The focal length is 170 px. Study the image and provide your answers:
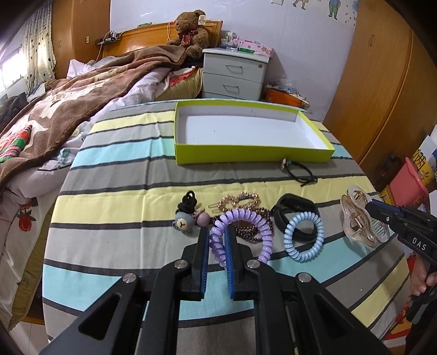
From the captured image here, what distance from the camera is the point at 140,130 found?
0.27 meters

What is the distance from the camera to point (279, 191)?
215 millimetres

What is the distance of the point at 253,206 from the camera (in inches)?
7.52

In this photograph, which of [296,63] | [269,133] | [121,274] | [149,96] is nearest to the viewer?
[121,274]

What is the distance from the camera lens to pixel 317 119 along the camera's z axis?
124.3 centimetres

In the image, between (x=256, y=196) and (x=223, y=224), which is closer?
(x=223, y=224)

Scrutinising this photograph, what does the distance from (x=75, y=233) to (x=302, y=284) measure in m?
0.22

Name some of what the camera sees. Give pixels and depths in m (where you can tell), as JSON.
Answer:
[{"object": "blue spiral hair tie", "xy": [303, 236]}, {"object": "bear hair tie", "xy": [186, 218]}, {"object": "black band", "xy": [295, 209]}, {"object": "purple spiral hair tie", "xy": [256, 221]}, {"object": "striped cloth", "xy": [123, 191], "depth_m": 0.188}, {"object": "empty green box", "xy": [254, 154], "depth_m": 0.230}]

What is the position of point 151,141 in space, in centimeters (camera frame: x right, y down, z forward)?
(-10.4, -7.5, 25.2)

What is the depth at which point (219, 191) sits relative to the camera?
205 mm

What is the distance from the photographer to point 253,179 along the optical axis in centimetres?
22.2

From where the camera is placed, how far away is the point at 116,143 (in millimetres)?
245

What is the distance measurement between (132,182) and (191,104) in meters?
0.20

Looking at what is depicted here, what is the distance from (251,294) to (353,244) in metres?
0.21

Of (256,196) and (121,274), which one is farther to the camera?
(256,196)

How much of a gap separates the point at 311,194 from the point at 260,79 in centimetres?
90.7

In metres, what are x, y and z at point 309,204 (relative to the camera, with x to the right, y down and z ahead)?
(0.116, 0.021, 0.186)

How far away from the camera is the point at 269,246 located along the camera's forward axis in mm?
131
